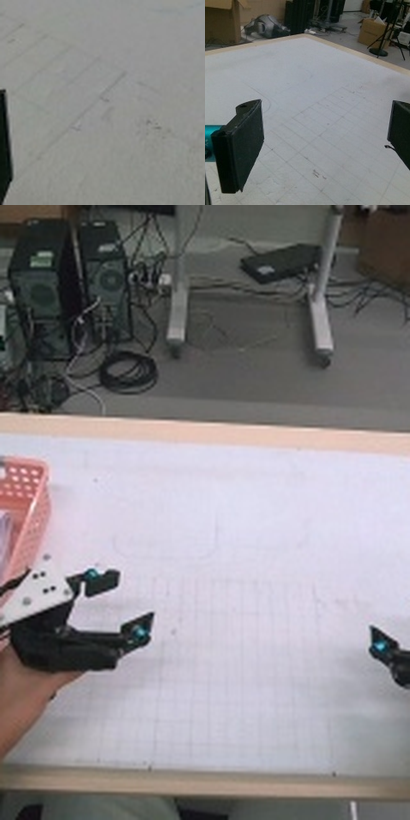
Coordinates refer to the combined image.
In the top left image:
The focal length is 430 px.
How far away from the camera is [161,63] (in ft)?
0.78

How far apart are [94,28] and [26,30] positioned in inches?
1.66

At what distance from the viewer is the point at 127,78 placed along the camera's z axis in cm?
23.0

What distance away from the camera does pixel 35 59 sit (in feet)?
0.79

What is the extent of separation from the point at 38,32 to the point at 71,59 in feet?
0.11

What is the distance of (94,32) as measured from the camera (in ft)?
0.85

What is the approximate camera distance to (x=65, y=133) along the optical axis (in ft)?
0.67

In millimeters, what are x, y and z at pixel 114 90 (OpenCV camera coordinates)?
(6, -6, 223)

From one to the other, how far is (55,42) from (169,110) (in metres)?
0.08

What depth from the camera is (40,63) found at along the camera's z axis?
0.24 m

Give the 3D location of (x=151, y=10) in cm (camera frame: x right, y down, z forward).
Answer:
(3.2, -6.0, 27.6)

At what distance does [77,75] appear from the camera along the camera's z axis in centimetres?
23.3

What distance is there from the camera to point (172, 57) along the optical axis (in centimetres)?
24.3

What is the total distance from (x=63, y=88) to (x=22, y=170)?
2.15 inches

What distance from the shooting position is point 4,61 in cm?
24.1

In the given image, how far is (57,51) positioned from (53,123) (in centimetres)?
5.6

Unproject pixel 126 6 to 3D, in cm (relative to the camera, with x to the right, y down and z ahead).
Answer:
(1.6, -6.3, 28.0)
